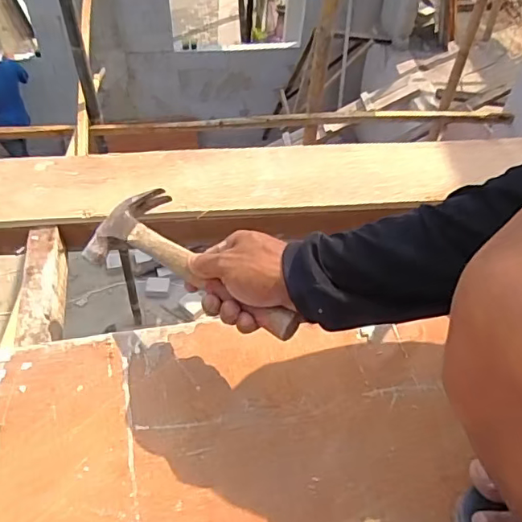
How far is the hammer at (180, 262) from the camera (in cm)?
49.0
